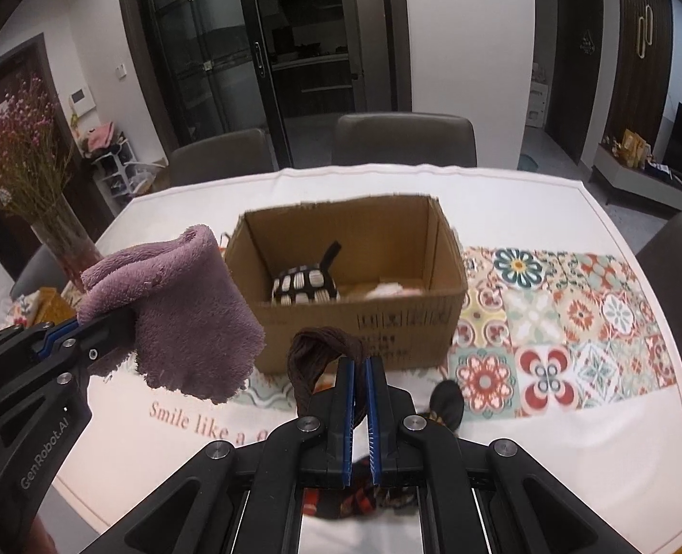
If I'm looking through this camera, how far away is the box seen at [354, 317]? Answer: ~25.3 centimetres
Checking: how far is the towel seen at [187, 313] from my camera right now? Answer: ~15.2 centimetres
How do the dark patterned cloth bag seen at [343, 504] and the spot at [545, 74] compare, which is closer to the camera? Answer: the dark patterned cloth bag seen at [343, 504]
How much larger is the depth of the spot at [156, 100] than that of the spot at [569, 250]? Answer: ~93.6 centimetres
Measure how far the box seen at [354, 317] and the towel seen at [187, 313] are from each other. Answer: ~14.3 centimetres
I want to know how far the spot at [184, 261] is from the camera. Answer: ~14.0 centimetres
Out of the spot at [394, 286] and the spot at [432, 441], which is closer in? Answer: the spot at [432, 441]
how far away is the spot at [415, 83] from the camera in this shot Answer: ~115.7 centimetres
